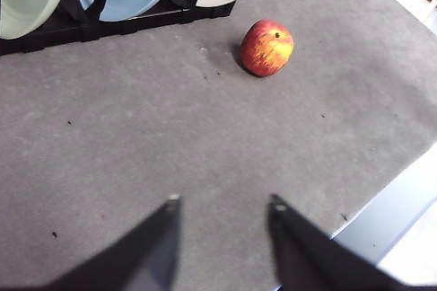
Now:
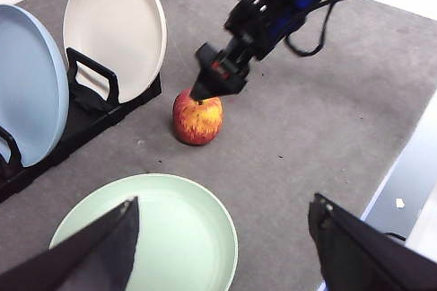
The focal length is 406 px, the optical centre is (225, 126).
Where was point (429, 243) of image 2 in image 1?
[428, 237]
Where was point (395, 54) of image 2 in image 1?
[432, 76]
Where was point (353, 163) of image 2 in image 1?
[381, 148]
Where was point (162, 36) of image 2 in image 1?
out of view
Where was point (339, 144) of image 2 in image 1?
[374, 127]
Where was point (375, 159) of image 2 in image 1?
[400, 152]
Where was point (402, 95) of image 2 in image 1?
[431, 112]
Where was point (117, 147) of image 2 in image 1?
[181, 44]
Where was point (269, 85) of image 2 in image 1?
[325, 53]
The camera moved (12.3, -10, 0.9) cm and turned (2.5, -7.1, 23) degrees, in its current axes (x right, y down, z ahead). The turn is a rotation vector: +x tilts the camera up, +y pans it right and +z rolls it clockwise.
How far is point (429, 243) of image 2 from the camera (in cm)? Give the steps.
In image 1: (428, 237)
Lens distortion: small
Without the rotation = (428, 237) rotated by (-2.5, 7.1, -23) degrees = (531, 158)
Shift in x = 531 - 429 = 102 px
Pixels from centre = 531 - 225 = 306 px
Depth = (focal length * move right - pixels from centre * move ahead) / shift = (406 * 12.3 - 306 * 0.9) / 102 = (4993.8 - 275.4) / 102 = 4718.4 / 102 = 46.3 cm
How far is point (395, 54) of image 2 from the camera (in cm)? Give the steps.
In image 1: (432, 76)
Lens distortion: small
Without the rotation = (432, 76) rotated by (-2.5, 7.1, -23) degrees = (460, -1)
Shift in x = 460 - 395 = 65 px
Pixels from centre = 460 - 225 = 235 px
Depth = (focal length * move right - pixels from centre * move ahead) / shift = (406 * 12.3 - 235 * 0.9) / 65 = (4993.8 - 211.5) / 65 = 4782.3 / 65 = 73.6 cm
